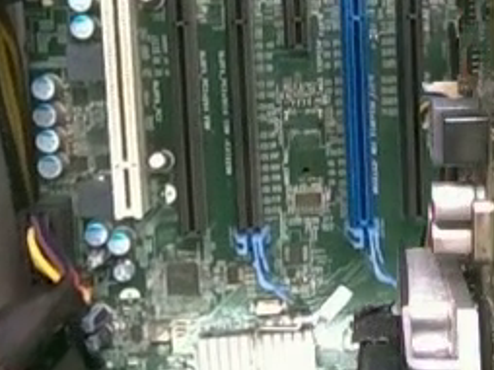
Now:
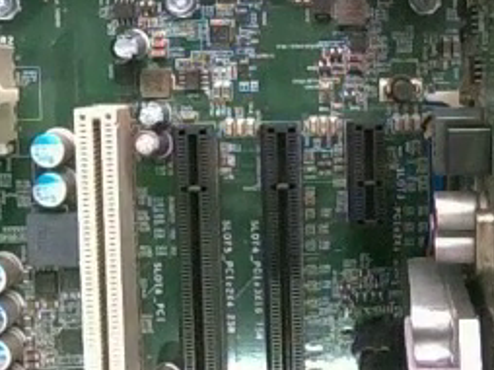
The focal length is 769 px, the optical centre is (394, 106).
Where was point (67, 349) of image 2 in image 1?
[95, 141]
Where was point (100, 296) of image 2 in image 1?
[119, 98]
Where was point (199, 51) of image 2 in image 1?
out of view
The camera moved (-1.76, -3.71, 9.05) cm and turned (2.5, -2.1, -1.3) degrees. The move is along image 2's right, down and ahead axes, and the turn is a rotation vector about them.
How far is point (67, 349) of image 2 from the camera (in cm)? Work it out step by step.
In image 1: (95, 141)
Lens distortion: small
Without the rotation = (95, 141) rotated by (-2.5, 2.1, 1.3) degrees = (125, 168)
Shift in y = 168 - 349 = -181 px
Pixels from centre = 168 - 106 = 62 px
Depth = (focal length · move down - pixels from centre · move ahead) / shift = (769 · (-3.71) - 62 · 9.05) / (-181) = (-2852.99 - 561.1) / (-181) = -3414.09 / (-181) = 18.9 cm
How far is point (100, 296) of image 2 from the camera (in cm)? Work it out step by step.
In image 1: (119, 98)
Lens distortion: small
Without the rotation = (119, 98) rotated by (-2.5, 2.1, 1.3) degrees = (150, 126)
Shift in y = 126 - 296 = -170 px
Pixels from centre = 126 - 106 = 20 px
Depth = (focal length · move down - pixels from centre · move ahead) / shift = (769 · (-3.71) - 20 · 9.05) / (-170) = (-2852.99 - 181) / (-170) = -3033.99 / (-170) = 17.8 cm
